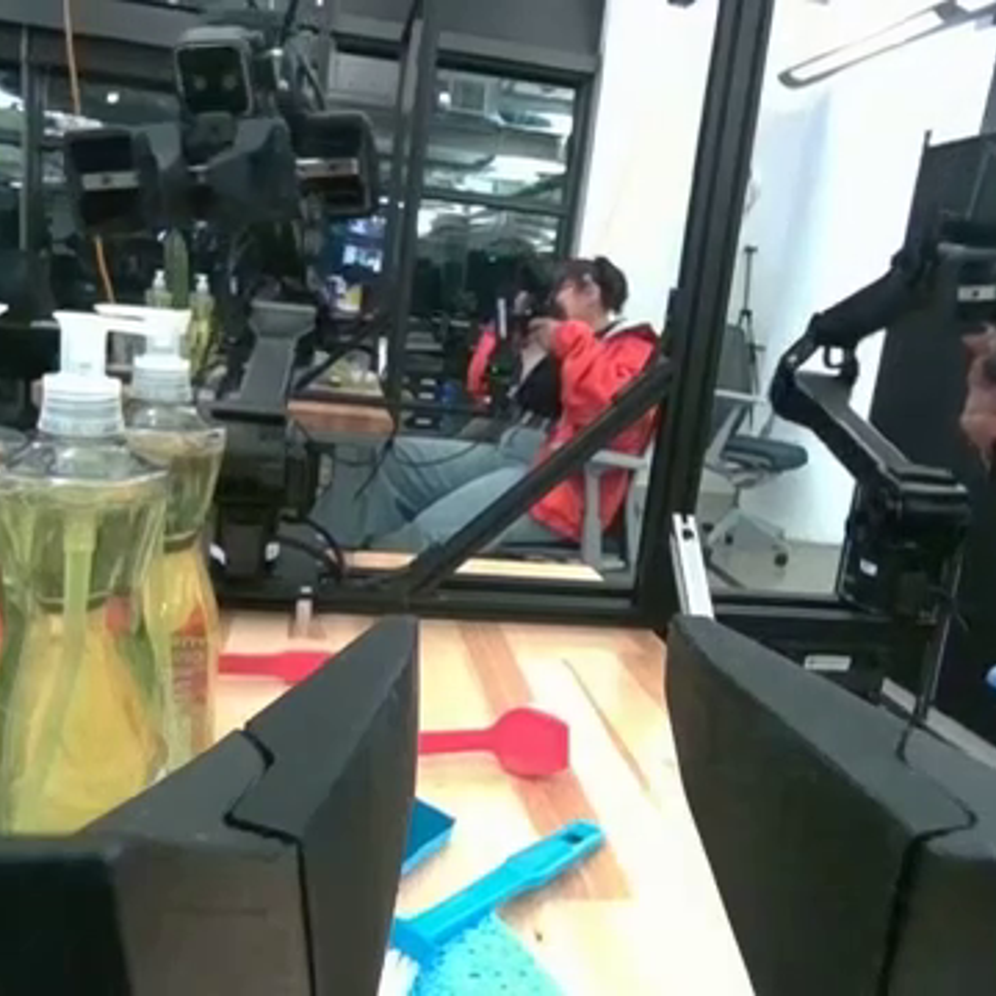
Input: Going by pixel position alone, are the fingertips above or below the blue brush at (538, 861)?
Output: above
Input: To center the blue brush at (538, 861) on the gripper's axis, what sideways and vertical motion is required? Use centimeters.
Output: right 2.2cm, down 24.9cm
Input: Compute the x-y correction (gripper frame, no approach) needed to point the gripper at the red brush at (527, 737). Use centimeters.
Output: right 2.3cm, down 25.0cm
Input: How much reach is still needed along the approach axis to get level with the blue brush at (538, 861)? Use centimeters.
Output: 24.7cm
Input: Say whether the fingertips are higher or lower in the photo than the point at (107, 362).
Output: lower
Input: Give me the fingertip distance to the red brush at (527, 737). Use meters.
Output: 0.431m
